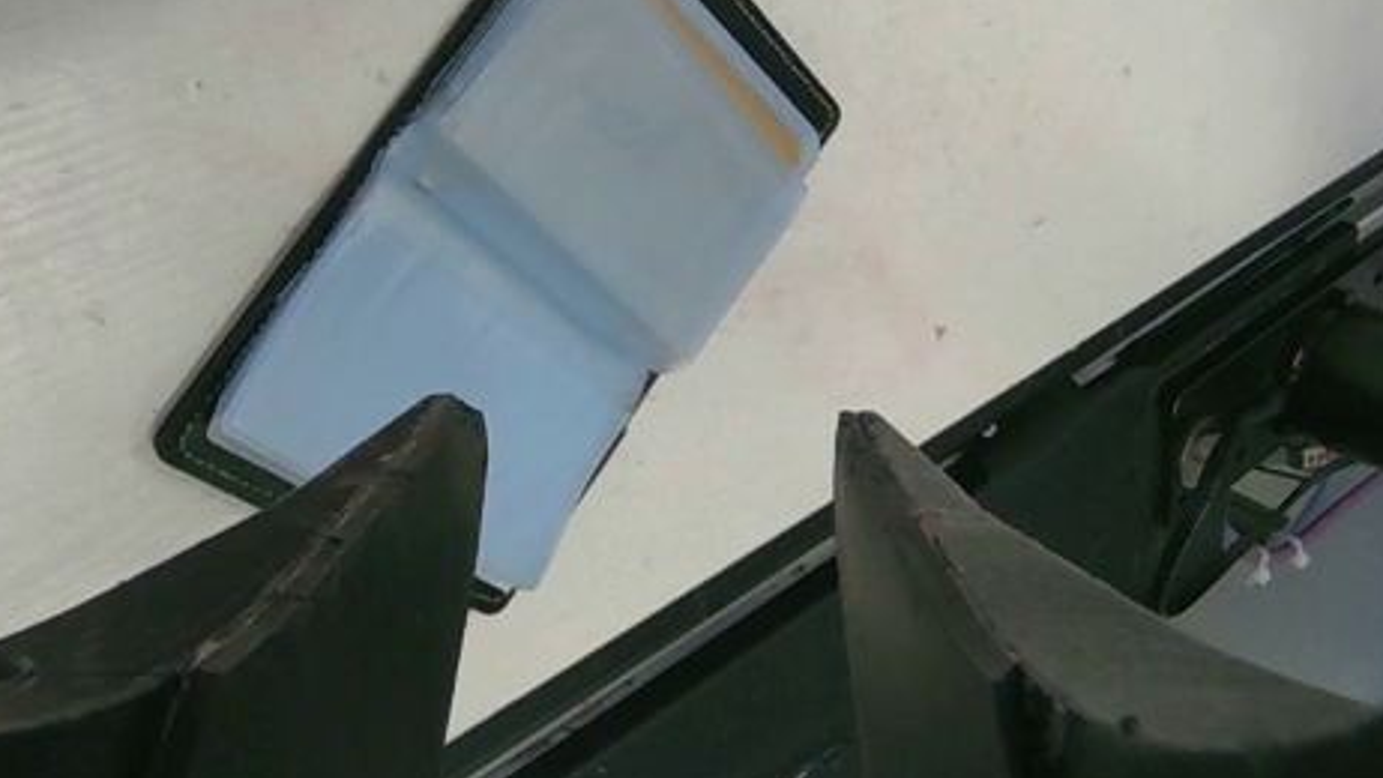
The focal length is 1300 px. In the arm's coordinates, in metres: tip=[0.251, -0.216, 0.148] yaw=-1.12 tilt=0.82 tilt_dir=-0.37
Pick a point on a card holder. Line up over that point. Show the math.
Card holder: pixel (531, 246)
Where the gripper would land: (232, 164)
Error right in the picture: about 0.058 m
Error up in the picture: about -0.026 m
Picture right, in the arm's axes = (cos(yaw), sin(yaw)) = (cos(-1.12), sin(-1.12)) = (0.436, -0.900)
Picture up, in the arm's axes = (-sin(yaw), cos(yaw)) = (0.900, 0.436)
Move = error right * picture right + error up * picture up = 0.058 * (0.436, -0.900) + (-0.026) * (0.900, 0.436) = (0.002, -0.064) m
Target = tip + move = (0.251, -0.216) + (0.002, -0.064) = (0.253, -0.280) m
Distance to move = sqrt(0.002^2 + (-0.064)^2) = 0.064 m
Lined up before moving (within 0.02 m)? 0.064 >= 0.02, so no
